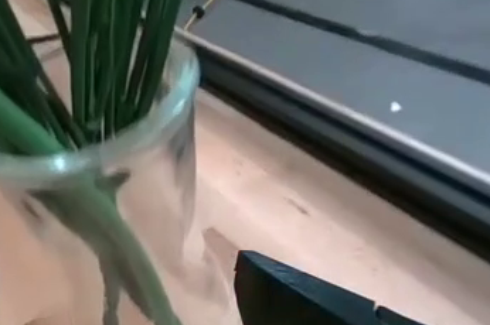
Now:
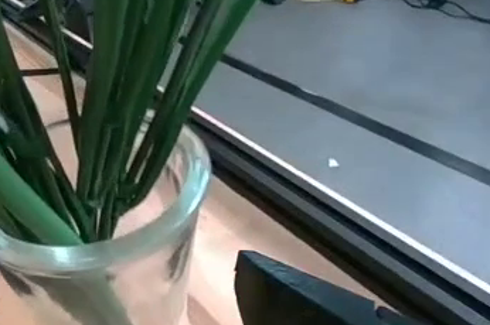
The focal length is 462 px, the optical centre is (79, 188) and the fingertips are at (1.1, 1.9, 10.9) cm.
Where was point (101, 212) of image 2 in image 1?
[102, 134]
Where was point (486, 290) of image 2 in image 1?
out of view
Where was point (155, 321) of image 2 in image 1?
[163, 235]
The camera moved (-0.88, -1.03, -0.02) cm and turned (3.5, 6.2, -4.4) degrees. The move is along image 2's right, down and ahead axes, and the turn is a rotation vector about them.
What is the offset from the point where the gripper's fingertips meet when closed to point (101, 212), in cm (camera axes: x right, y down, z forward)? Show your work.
Same point in image 1: (102, 134)
Lens distortion: small
With the camera's turn undone = (102, 134) rotated by (-3.5, -6.2, 4.4) degrees = (55, 162)
Disparity in y = 162 − 212 = -50 px
Pixels from centre = 162 − 188 = -26 px
Depth = (focal length × move down − pixels from centre × move ahead) / disparity = (462 × (-1.03) − (-26) × (-0.02)) / (-50) = (-475.86 − 0.52) / (-50) = -476.38 / (-50) = 9.5 cm
Right of the camera = (x − centre x) × depth / focal length = (101 − 79) × 9.5 / 462 = 0.5 cm
Down from the camera = (y − centre y) × depth / focal length = (212 − 188) × 9.5 / 462 = 0.5 cm
From the fingertips = (right, down, depth) − fingertips = (0.5, 0.5, 9.5) − (1.1, 1.9, 10.9) = (-0.6, -1.4, -1.4) cm
Between the fingers? maybe
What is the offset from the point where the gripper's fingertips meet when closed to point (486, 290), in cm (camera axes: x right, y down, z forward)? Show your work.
Same point in image 1: out of view, so can't triangulate
Estimated depth ≈ 18.9 cm
Right of the camera ≈ 16.9 cm
Down from the camera ≈ 4.3 cm
From the fingertips = (right, down, depth) − fingertips = (16.9, 4.3, 18.9) − (1.1, 1.9, 10.9) = (15.8, 2.4, 8.0) cm
Between the fingers? no
